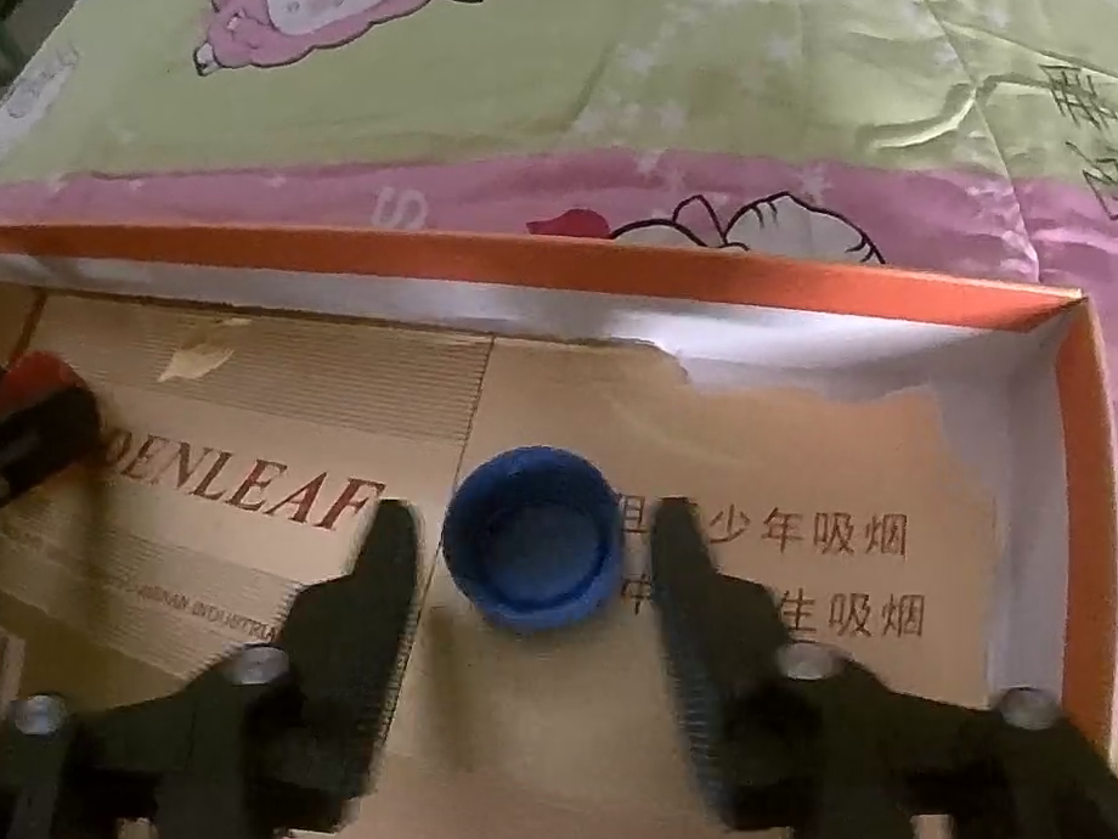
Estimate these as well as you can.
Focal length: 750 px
object width the blue cap - 3.0 centimeters
the blue cap vs the pastel cartoon quilt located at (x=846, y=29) closest - The blue cap
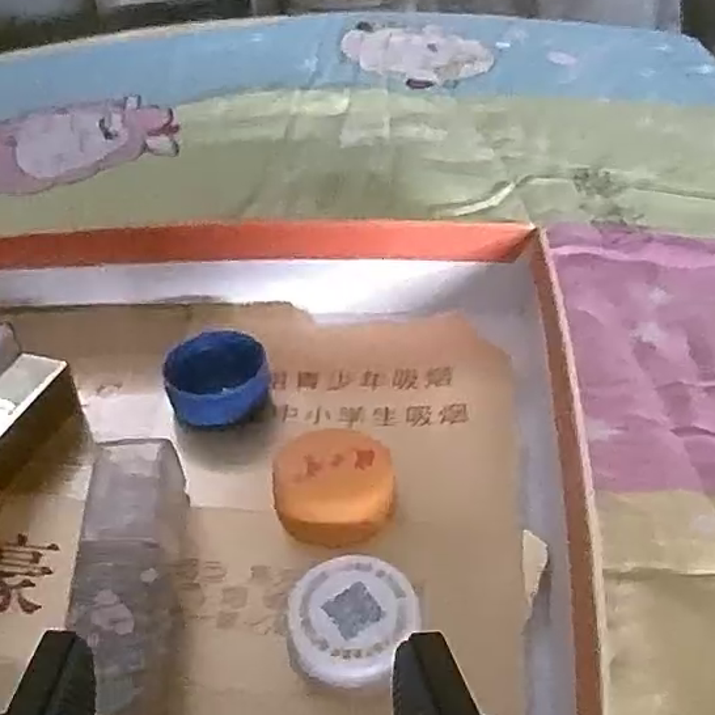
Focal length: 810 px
object width the white cap located at (x=355, y=606) - 2.8 centimeters
the white cap located at (x=355, y=606) vs the blue cap located at (x=216, y=376) closest - The white cap
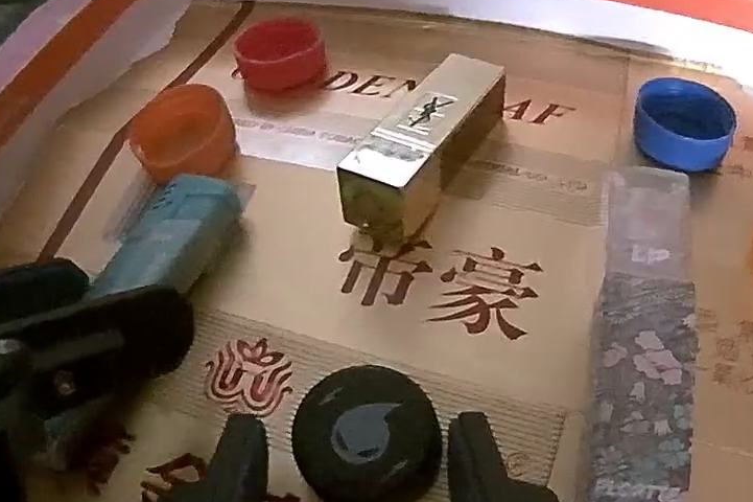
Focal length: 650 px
the blue cap located at (x=684, y=122) vs the round black cap located at (x=365, y=429) closest - The round black cap
